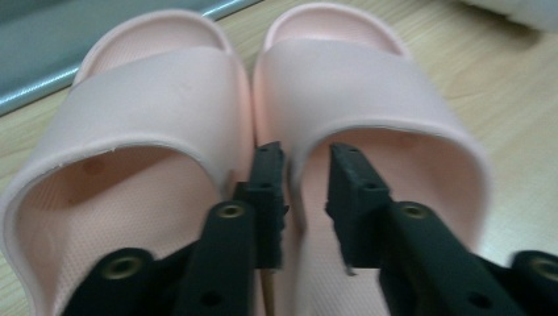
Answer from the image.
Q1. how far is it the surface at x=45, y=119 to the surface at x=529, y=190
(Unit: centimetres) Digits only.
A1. 31.1

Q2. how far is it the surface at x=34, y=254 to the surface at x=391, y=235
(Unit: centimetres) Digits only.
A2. 13.4

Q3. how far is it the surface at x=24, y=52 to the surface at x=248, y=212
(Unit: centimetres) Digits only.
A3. 23.8

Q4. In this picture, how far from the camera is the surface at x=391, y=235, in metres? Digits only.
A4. 0.069

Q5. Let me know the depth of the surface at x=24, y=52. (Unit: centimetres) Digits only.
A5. 20.4

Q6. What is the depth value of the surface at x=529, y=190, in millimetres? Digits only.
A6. 176

